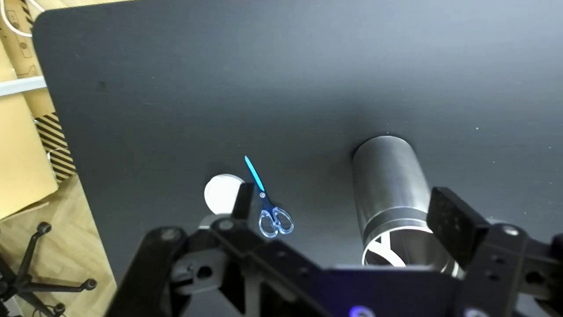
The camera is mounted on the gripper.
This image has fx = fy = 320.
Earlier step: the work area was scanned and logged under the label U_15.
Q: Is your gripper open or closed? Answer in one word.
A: Open
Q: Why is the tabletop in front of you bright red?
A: The tabletop isn't red; it is dark grey or black.
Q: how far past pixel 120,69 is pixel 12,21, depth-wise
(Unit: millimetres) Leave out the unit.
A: 731
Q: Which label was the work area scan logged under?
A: U_15
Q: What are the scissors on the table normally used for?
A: They are normally used for cutting things such as paper.
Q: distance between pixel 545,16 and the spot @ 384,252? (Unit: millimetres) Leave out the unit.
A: 349
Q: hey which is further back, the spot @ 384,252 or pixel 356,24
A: pixel 356,24
